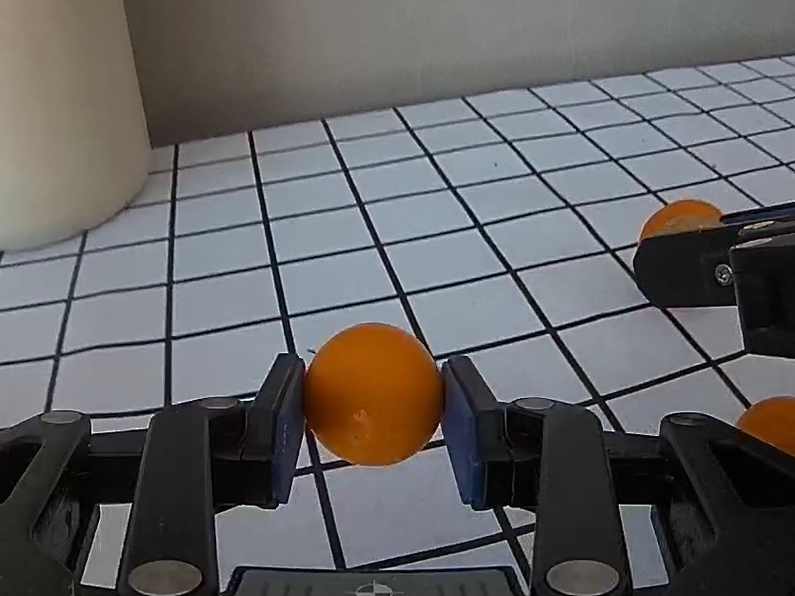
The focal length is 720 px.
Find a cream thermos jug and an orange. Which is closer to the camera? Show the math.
Cream thermos jug: at (7, 35), depth: about 29.1 cm
Orange: at (372, 397), depth: about 13.6 cm
Depths: 13.6 < 29.1
Closer to the camera: orange
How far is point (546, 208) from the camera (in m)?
0.337
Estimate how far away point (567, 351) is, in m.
0.247
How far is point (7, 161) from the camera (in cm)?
31.0
